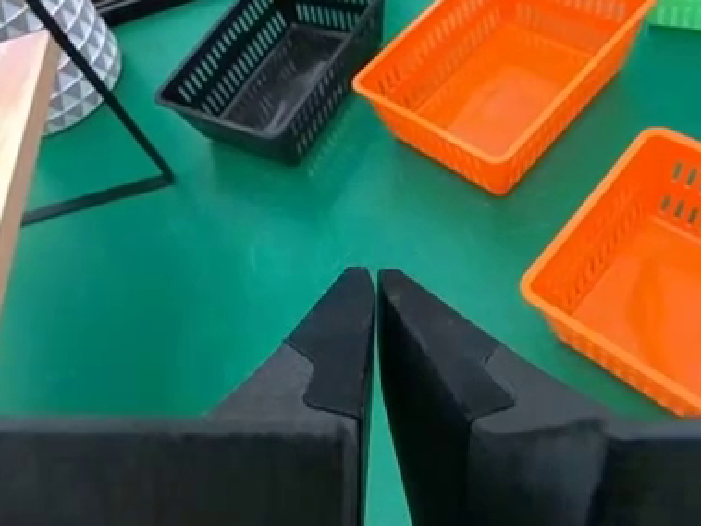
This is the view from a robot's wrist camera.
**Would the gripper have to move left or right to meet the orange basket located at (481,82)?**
Right

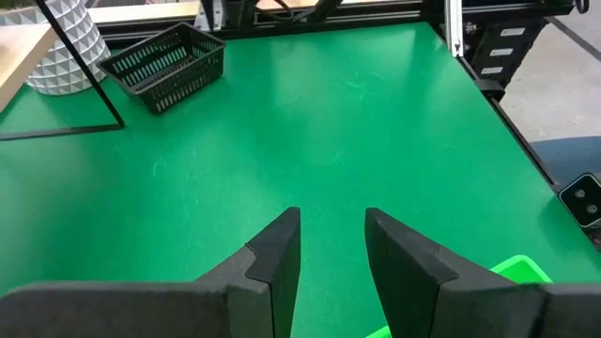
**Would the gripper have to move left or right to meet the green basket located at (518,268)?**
Right

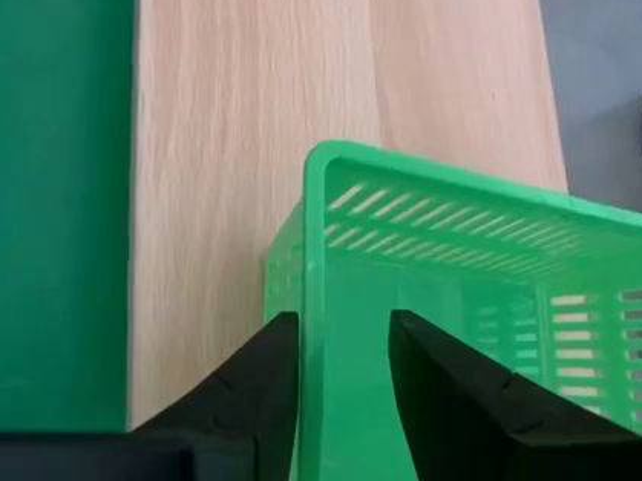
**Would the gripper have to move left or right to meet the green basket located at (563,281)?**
Right

